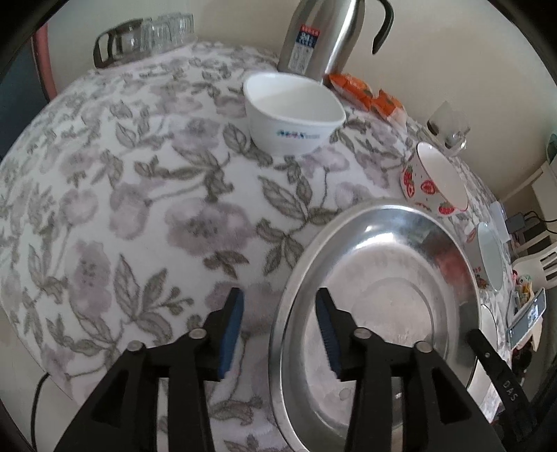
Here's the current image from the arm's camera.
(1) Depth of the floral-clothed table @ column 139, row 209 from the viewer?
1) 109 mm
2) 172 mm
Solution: 2
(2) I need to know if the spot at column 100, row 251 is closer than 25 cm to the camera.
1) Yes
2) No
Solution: 1
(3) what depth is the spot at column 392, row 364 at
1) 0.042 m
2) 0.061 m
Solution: 2
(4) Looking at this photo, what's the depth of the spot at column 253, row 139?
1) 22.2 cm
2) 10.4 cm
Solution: 1
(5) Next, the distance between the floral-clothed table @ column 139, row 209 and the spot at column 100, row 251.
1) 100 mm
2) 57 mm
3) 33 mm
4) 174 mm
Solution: 2
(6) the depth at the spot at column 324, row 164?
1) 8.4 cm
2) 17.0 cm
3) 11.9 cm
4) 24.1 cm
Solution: 4
